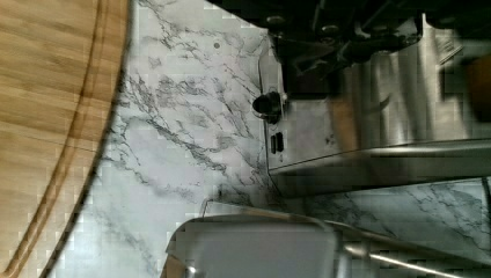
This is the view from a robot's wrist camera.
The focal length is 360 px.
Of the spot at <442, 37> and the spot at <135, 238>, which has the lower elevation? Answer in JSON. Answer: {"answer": "spot at <135, 238>"}
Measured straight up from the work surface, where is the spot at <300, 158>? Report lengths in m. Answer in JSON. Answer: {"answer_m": 0.100}
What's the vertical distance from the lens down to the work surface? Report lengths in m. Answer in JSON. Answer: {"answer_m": 0.339}
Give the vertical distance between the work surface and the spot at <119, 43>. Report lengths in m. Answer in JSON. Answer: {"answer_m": 0.018}
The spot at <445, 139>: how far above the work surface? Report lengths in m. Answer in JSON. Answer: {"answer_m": 0.183}
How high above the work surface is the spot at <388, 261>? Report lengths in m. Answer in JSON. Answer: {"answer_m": 0.211}
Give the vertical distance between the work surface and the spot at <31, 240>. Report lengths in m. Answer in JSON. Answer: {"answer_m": 0.019}
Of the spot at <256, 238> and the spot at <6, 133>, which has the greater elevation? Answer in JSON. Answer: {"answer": "spot at <256, 238>"}
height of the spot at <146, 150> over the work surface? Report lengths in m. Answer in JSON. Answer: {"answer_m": 0.000}
